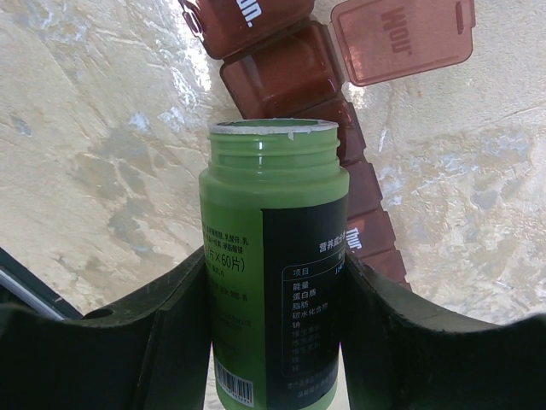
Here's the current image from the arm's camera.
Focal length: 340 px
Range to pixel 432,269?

approximately 215 millimetres

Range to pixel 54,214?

approximately 184 millimetres

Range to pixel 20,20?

approximately 125 millimetres

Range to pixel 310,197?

approximately 91 millimetres

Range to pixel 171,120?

approximately 150 millimetres

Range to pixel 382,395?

approximately 80 millimetres

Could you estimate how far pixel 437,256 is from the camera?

approximately 208 millimetres

